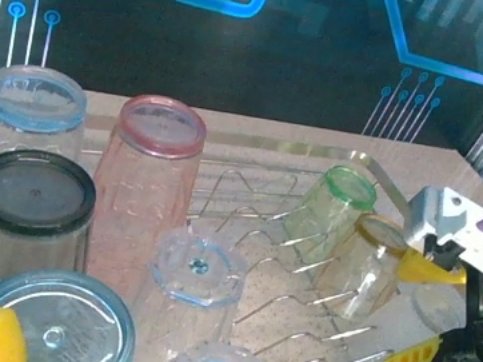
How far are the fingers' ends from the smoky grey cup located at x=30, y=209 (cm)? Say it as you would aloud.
Twenty centimetres
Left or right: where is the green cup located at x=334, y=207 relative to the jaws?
Right
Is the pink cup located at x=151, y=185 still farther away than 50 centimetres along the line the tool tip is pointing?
No
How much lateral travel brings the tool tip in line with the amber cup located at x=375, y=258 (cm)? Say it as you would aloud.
Right: eight centimetres
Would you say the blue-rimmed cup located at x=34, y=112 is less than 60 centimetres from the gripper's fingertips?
Yes
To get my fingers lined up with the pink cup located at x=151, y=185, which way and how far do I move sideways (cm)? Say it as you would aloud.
Left: nine centimetres
